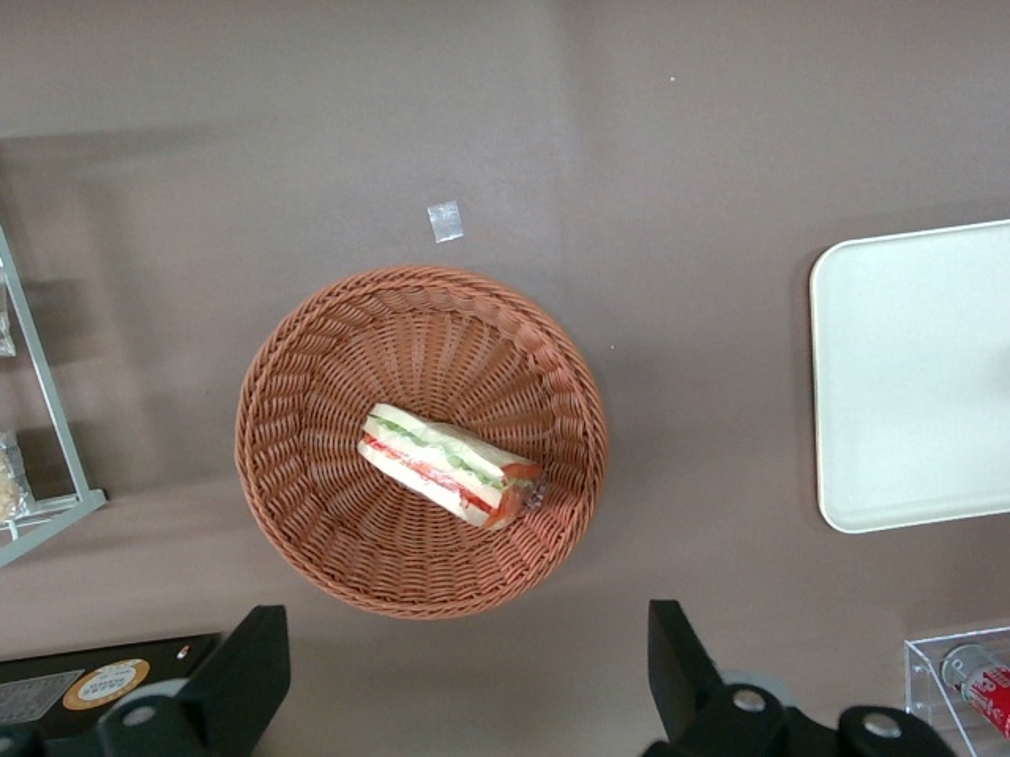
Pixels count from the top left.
distance from the sandwich seen at (482, 481) to the tray seen at (909, 308) is roughly 403 mm
Looking at the sandwich and the basket, the camera sits closer to the sandwich.
Width-wise, the basket comes in at 294 mm.
